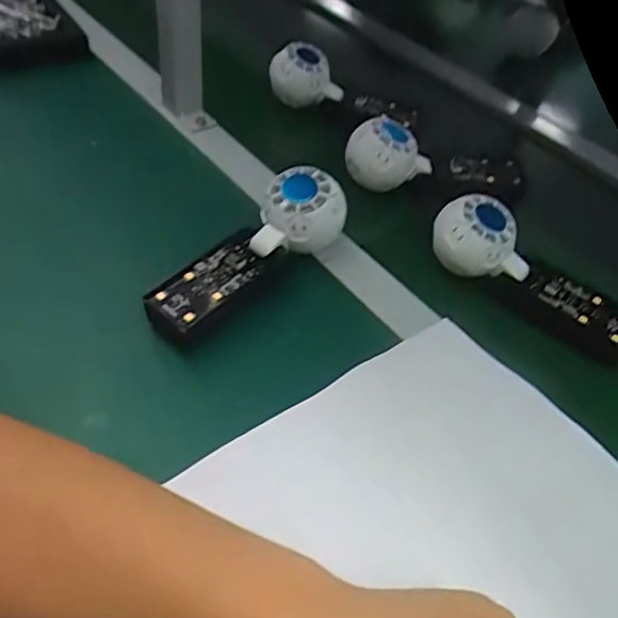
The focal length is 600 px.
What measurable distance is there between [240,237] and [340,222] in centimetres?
7.9

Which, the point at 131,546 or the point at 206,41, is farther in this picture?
the point at 206,41

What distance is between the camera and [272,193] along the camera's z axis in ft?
1.462

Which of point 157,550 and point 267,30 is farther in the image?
point 267,30

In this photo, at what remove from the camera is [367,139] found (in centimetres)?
54.7

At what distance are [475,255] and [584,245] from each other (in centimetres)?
15.6

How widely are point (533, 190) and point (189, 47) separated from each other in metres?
0.347

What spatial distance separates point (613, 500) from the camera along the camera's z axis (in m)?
0.357

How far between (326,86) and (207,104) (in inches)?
5.48

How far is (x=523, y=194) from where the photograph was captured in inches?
22.93

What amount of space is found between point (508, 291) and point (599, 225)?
0.137 meters

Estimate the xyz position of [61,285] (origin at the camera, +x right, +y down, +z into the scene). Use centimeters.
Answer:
(-28.2, -2.7, 68.2)

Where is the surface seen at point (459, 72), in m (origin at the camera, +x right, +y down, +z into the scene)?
(0.207, -0.325, 0.823)

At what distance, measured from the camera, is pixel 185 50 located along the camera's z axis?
52.8 centimetres

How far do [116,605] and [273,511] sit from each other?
0.467ft

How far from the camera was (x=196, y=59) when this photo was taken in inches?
21.61

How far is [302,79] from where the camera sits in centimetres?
64.4

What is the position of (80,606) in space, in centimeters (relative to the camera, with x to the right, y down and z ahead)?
(-9.5, 12.4, 24.9)

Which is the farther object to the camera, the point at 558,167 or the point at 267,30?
the point at 267,30

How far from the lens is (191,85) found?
1.851ft

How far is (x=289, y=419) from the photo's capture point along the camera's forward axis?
1.244 feet

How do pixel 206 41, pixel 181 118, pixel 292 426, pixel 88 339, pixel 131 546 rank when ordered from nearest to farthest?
pixel 131 546 < pixel 292 426 < pixel 206 41 < pixel 181 118 < pixel 88 339

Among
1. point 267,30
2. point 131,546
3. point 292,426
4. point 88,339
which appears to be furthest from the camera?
point 88,339
